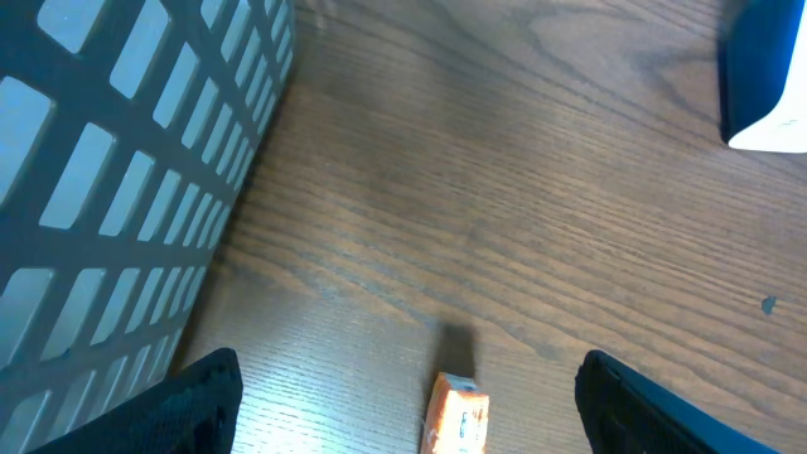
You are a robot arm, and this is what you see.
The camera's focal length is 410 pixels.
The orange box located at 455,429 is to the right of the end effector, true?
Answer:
yes
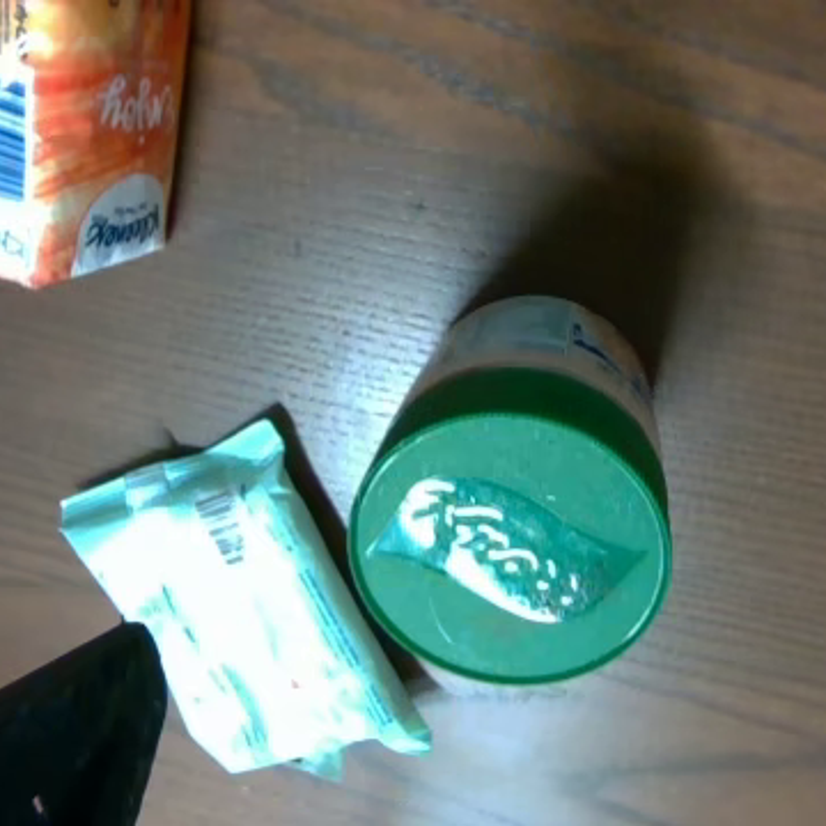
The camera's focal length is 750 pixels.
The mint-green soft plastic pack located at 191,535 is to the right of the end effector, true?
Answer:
no
